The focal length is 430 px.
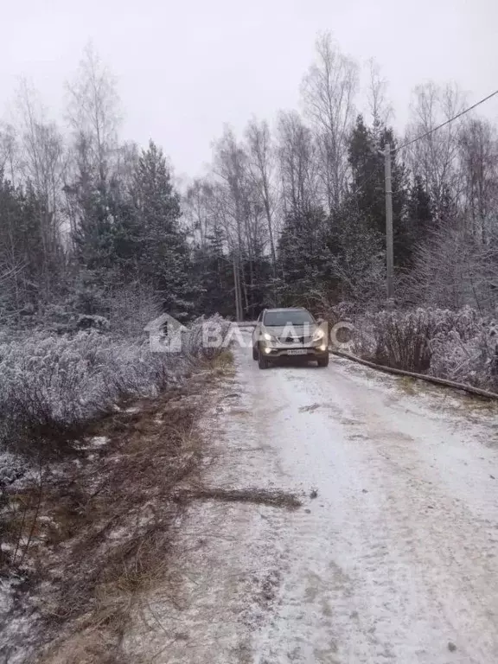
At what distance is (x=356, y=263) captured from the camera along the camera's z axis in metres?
20.3

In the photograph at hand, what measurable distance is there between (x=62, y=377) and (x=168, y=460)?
275 cm

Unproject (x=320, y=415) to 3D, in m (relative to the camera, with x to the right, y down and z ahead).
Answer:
(1.11, 1.30, 6.66)

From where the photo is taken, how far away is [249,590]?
2658mm

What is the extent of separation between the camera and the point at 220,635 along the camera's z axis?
2.30m

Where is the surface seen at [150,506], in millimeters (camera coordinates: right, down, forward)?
(-901, 1585, 3887)

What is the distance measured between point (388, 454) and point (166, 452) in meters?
2.65

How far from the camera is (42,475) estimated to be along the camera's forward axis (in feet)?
15.2

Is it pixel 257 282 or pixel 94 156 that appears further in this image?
pixel 257 282

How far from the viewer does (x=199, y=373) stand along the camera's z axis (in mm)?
11258

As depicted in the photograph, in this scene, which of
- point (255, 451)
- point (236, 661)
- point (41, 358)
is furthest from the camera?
point (41, 358)

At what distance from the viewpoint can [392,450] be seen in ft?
16.2

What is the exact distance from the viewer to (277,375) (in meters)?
10.7

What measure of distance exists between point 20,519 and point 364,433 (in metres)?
4.01

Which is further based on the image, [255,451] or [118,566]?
[255,451]

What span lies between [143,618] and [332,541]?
1424 millimetres

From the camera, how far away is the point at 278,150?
112ft

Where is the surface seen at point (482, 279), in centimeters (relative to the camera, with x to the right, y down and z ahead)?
(724, -162, 1323)

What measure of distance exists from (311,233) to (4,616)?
1060 inches

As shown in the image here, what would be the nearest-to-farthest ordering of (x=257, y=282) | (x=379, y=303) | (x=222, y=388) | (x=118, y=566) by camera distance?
1. (x=118, y=566)
2. (x=222, y=388)
3. (x=379, y=303)
4. (x=257, y=282)

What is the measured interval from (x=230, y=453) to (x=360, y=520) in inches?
80.9

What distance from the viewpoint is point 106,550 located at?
3215 mm

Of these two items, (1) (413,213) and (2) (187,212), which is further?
(2) (187,212)
